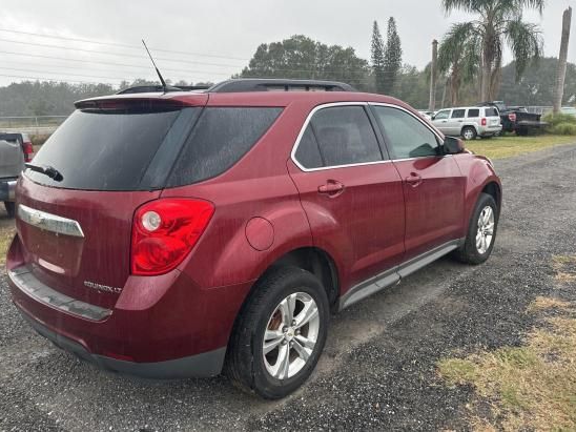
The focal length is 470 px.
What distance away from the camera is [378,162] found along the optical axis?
3.17m

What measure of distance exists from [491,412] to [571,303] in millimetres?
1791

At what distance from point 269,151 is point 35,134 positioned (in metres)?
21.8

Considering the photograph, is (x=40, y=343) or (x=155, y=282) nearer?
(x=155, y=282)

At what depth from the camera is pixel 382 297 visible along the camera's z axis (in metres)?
3.89

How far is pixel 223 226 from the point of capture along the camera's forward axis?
7.05 ft

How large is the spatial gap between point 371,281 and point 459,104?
3434 centimetres

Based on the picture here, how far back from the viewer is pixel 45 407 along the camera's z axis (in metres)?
2.47

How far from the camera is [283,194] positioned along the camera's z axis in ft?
7.96

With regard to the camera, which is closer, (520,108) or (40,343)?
(40,343)

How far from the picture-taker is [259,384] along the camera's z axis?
239 centimetres

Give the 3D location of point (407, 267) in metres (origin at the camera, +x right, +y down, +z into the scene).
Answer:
(0.90, 0.39, 3.55)

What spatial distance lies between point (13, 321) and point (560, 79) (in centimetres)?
2982

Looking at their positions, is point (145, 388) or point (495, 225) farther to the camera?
point (495, 225)

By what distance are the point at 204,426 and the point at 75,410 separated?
0.71m

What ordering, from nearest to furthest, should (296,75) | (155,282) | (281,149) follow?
1. (155,282)
2. (281,149)
3. (296,75)

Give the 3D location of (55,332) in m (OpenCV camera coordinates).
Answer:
(-1.16, 0.58, 2.31)

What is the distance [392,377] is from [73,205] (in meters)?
1.98

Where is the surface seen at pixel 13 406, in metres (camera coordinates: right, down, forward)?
(-1.47, 1.02, 2.48)

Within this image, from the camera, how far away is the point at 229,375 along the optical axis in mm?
2406

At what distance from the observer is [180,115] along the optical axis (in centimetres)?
224

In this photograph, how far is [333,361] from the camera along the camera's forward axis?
9.60ft

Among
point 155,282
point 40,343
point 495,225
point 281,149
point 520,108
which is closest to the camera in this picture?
point 155,282
